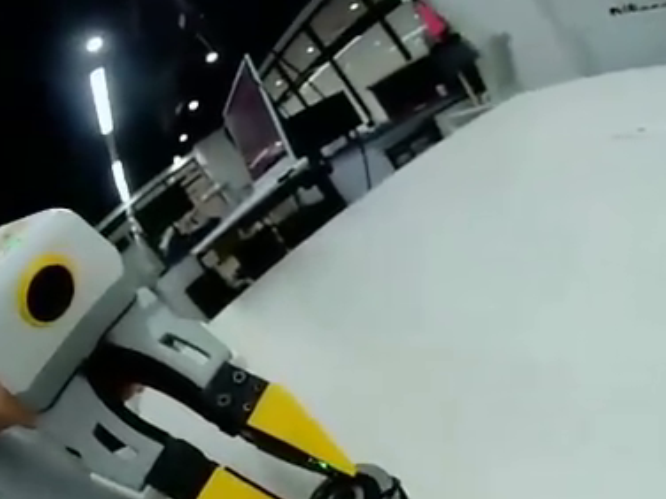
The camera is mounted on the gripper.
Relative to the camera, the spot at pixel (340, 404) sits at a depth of 20.5 centimetres.
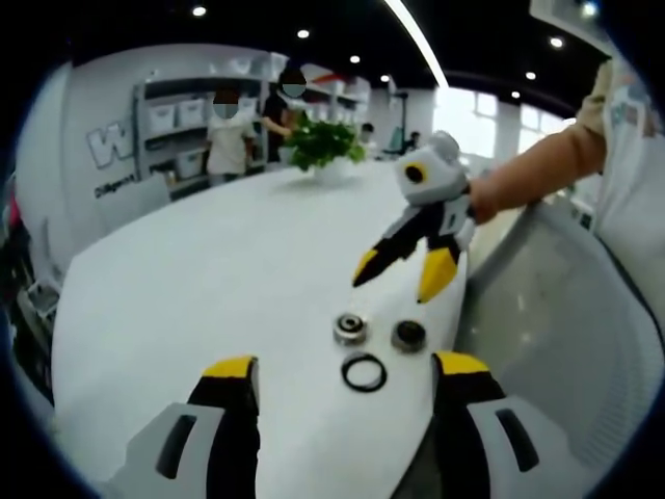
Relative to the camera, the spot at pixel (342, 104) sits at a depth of 321.7 centimetres.
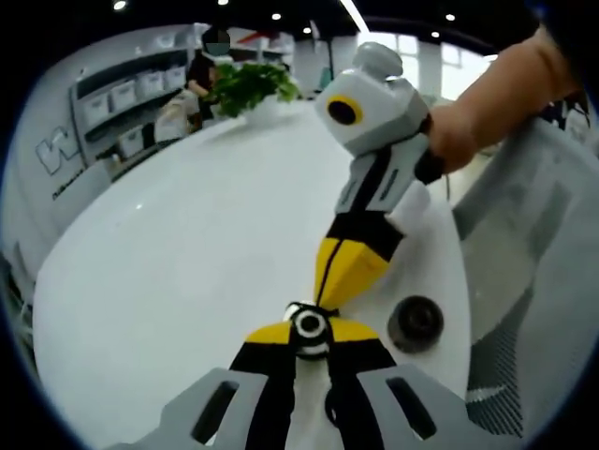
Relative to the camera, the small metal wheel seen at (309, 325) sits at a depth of 11.7 centimetres.
